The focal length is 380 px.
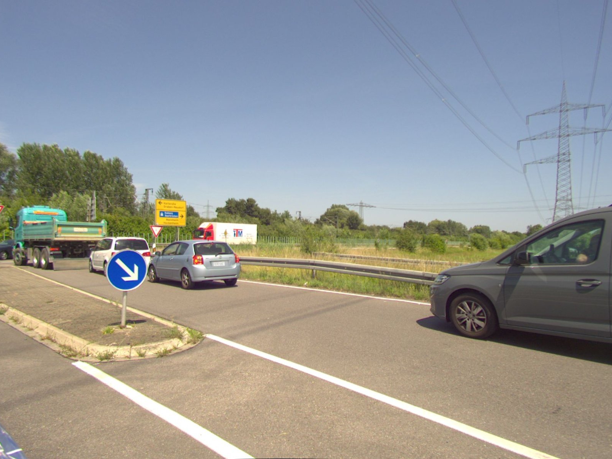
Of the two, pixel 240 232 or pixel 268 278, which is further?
pixel 240 232

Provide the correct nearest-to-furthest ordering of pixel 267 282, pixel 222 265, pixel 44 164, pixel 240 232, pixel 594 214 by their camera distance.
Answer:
pixel 594 214, pixel 222 265, pixel 267 282, pixel 240 232, pixel 44 164

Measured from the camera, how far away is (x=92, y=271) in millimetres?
17025

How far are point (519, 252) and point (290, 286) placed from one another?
774cm

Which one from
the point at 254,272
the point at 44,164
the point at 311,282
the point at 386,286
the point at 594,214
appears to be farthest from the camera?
the point at 44,164

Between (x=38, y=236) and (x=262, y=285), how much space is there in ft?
47.6

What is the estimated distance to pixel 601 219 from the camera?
4.39 meters

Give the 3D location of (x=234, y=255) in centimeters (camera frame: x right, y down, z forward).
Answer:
(-220, 79, 1162)

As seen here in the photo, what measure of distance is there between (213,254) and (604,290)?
29.8ft

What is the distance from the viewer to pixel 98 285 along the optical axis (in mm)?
12301

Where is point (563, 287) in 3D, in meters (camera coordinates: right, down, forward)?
(3.04, 0.66, 4.69)

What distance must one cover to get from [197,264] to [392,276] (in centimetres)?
549

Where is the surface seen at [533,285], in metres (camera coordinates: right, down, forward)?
(2.84, 0.69, 4.96)

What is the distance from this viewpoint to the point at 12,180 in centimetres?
6934

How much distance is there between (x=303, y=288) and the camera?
11.3 m

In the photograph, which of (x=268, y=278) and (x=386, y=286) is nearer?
(x=386, y=286)

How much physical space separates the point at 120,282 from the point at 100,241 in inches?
167

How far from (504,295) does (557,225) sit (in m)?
1.06

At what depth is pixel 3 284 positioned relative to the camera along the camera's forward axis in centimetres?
1169

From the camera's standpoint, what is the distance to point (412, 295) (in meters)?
9.44

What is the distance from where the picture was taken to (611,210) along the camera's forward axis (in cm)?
451

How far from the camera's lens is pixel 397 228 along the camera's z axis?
54.9 m
